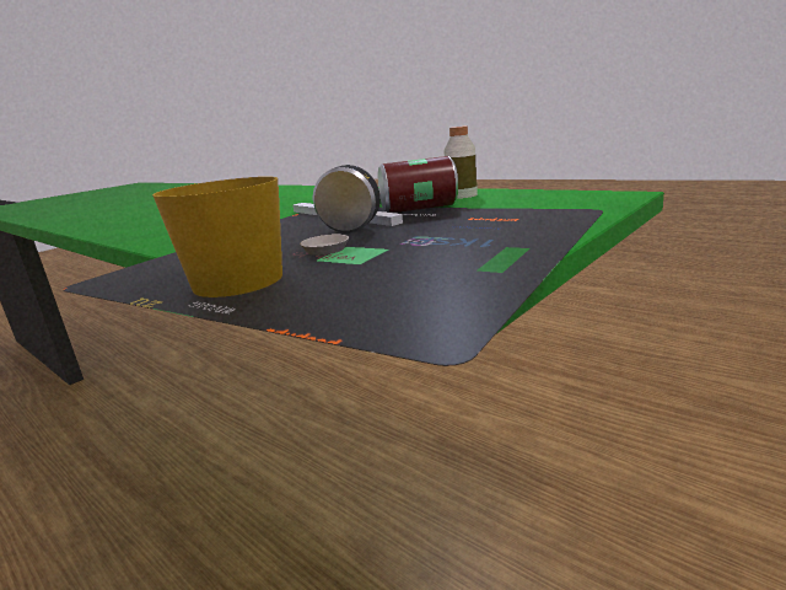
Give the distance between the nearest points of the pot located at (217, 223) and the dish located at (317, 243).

4.6 cm

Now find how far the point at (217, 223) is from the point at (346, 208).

24.0 cm

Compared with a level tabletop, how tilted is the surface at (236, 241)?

82°

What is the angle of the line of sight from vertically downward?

70°

